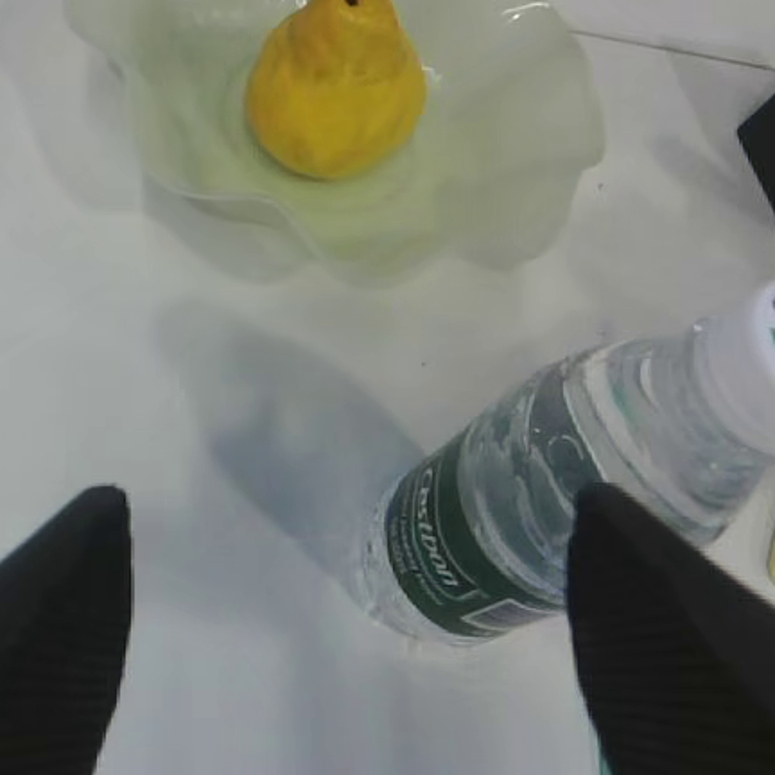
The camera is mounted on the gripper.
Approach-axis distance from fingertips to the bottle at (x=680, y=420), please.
around 6.3 cm
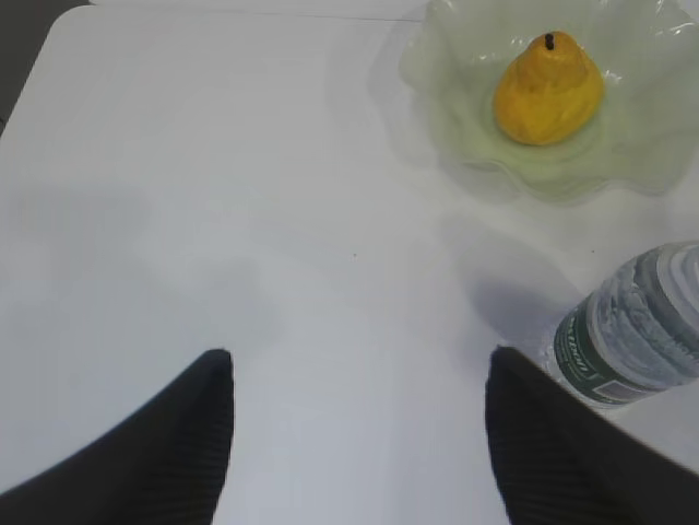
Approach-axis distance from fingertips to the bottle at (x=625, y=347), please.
around 10.8 cm
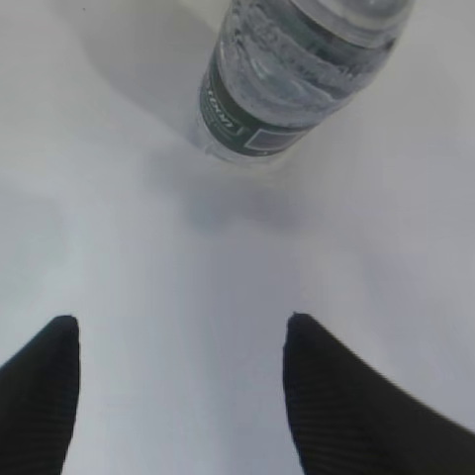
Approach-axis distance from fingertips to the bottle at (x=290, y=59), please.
around 6.1 cm
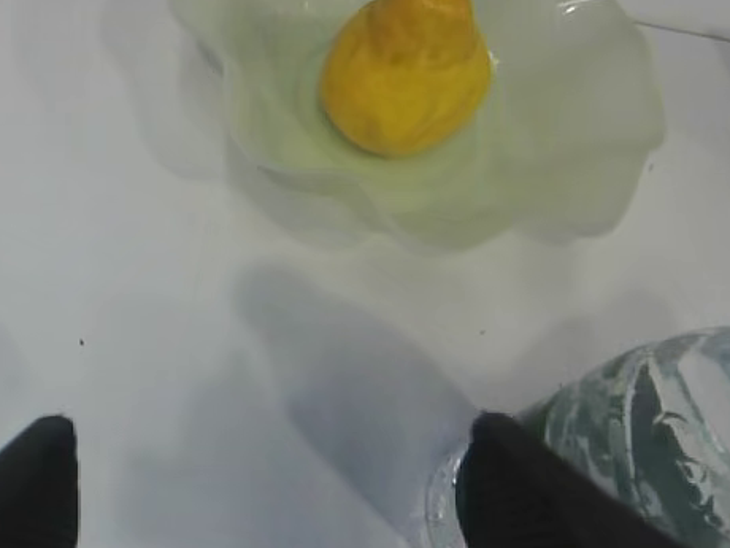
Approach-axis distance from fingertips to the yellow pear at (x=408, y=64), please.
around 22.1 cm
